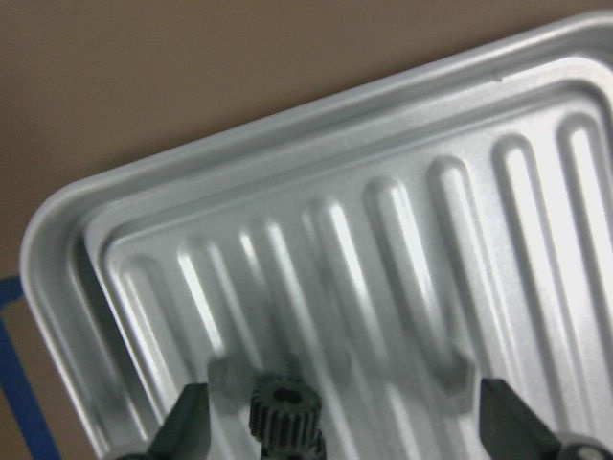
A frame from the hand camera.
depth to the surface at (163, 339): 144 mm
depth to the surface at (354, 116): 131 mm
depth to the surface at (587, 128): 133 mm
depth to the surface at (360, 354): 145 mm
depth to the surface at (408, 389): 147 mm
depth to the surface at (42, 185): 139 mm
